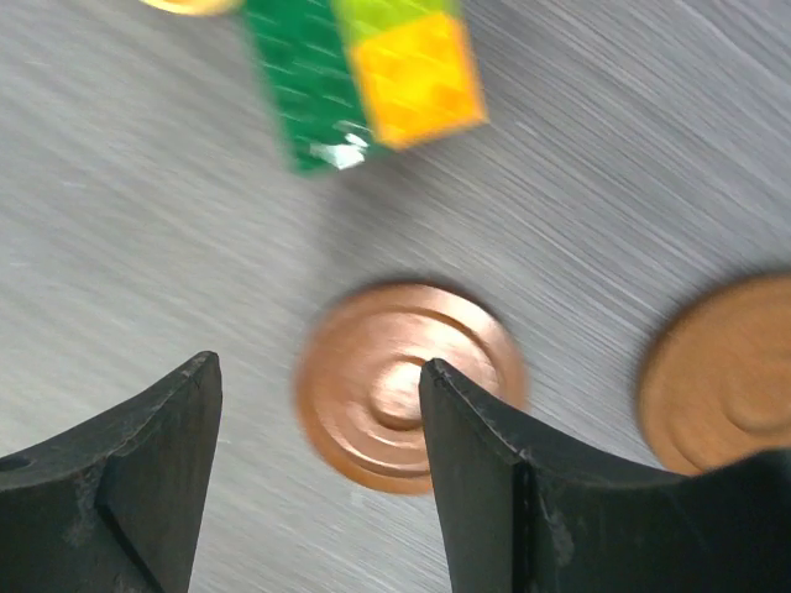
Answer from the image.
**Question:** Are my finger tips less than 7cm off from the brown coaster @ 403,324? Write 1 for yes and 0 for no.
**Answer:** 0

